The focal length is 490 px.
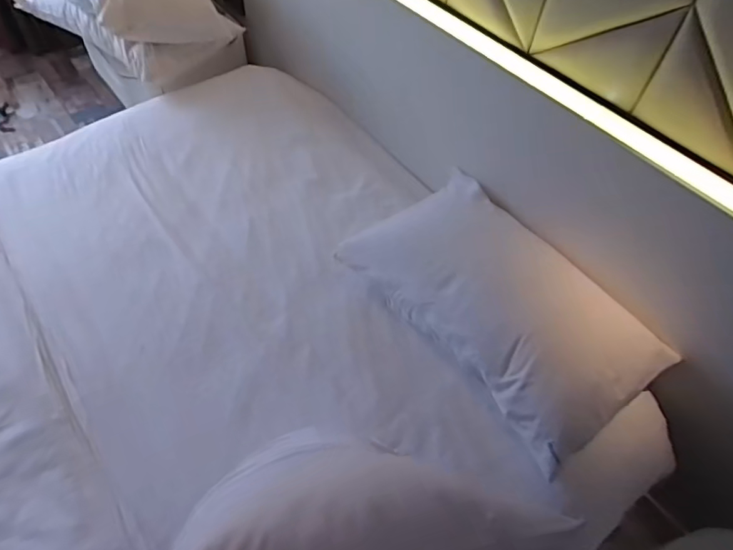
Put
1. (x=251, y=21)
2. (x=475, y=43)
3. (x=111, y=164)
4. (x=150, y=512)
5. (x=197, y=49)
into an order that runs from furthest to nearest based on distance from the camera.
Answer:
1. (x=251, y=21)
2. (x=197, y=49)
3. (x=111, y=164)
4. (x=475, y=43)
5. (x=150, y=512)

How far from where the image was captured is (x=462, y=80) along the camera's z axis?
1.335 meters

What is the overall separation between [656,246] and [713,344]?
0.283m

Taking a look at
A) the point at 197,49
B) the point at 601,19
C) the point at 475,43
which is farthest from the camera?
the point at 197,49

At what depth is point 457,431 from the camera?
110.6cm

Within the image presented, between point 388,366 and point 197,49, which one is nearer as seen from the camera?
point 388,366

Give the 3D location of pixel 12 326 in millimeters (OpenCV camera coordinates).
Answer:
(-854, 125, 1191)

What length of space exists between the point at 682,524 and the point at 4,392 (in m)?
1.759

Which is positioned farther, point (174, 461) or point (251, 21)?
point (251, 21)

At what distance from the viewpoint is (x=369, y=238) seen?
1308mm

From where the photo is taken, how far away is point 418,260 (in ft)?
4.064

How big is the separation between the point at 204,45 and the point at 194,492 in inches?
62.57

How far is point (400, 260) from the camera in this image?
1.264 metres

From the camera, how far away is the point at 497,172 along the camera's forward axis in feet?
4.486

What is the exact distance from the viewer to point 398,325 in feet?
4.082

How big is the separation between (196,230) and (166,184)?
0.787ft

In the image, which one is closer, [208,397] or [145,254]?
[208,397]

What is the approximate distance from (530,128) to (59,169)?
142.2 centimetres

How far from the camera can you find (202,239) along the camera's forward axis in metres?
1.406

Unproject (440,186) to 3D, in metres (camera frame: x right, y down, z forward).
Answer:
(0.236, -0.281, 1.569)

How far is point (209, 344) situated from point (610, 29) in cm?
118.7

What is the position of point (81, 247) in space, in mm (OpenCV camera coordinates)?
(-792, -76, 1372)

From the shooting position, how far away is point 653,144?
1.055 metres
